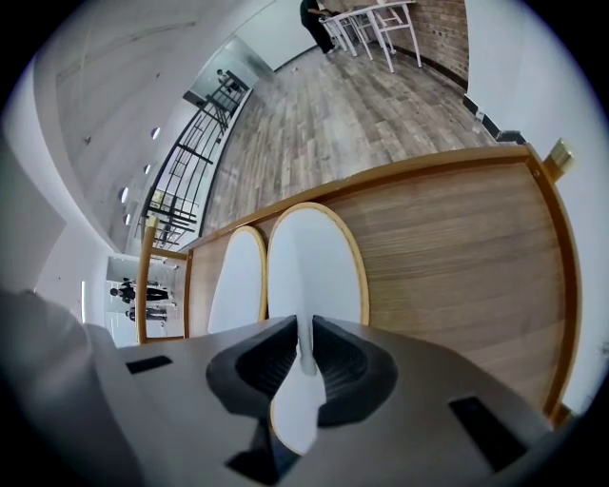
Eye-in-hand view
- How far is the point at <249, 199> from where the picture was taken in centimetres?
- Approx. 148 cm.
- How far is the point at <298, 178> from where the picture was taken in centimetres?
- Approx. 112 cm.
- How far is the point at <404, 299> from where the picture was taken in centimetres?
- Approx. 9 cm.
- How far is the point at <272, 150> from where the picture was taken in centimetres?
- Approx. 145 cm.
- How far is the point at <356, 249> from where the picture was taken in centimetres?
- Approx. 12 cm.
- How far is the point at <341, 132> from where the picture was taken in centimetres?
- Approx. 97 cm.
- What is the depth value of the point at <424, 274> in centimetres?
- Approx. 9 cm.
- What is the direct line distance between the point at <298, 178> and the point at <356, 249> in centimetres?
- Approx. 116 cm.
